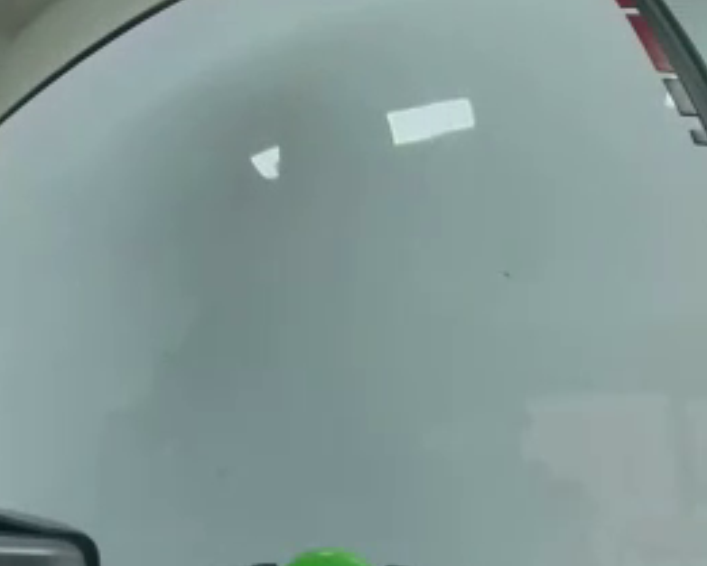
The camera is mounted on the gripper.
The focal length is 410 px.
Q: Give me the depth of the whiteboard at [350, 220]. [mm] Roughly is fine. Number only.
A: 215
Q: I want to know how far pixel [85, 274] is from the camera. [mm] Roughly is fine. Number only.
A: 280
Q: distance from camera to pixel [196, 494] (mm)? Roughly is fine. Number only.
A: 183
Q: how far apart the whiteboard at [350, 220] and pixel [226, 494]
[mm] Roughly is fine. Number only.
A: 154
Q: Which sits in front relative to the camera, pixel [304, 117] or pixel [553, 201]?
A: pixel [553, 201]
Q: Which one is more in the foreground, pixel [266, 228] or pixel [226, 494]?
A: pixel [226, 494]
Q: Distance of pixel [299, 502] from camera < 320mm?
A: yes
